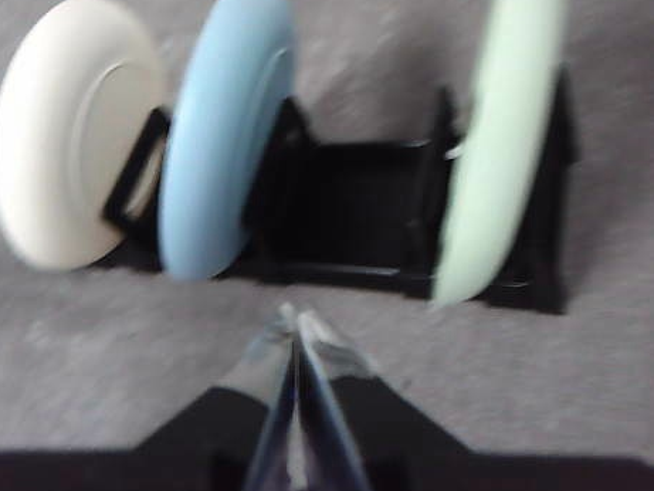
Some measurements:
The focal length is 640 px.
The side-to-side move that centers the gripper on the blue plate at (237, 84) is 30 mm left.
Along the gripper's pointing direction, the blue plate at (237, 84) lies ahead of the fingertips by 207 mm.
